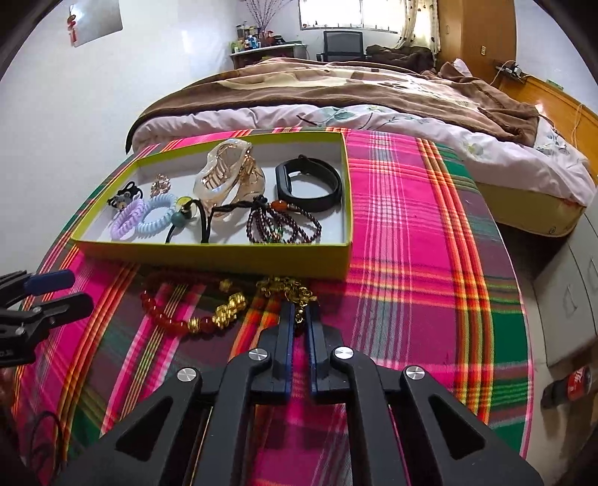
I'm trying to figure out how much farther back the plaid desk seen at (411,262) is than the point at (431,324). Any idea (cm)?
2.9 centimetres
Work out how far the point at (431,280) is from the camera's viewpoint. I need it in cm.
13.4 centimetres
Compute the depth of the point at (259,383) in camera coordinates. I need it in cm.
6.8 centimetres
Report the depth value at the point at (388,137). I need it in cm.
27.2 centimetres
How much distance separates the camera from the point at (455,268) (cm)?
13.6 centimetres
Estimate the distance between the camera and the point at (397,381). I need it in cm.
6.6 centimetres
Measure how far the plaid desk seen at (411,262) and the point at (388,137) are from each other. I need it in cm.
21.3 centimetres
Looking at this photo, what's the depth of the point at (343,107) (cm)?
53.4 centimetres
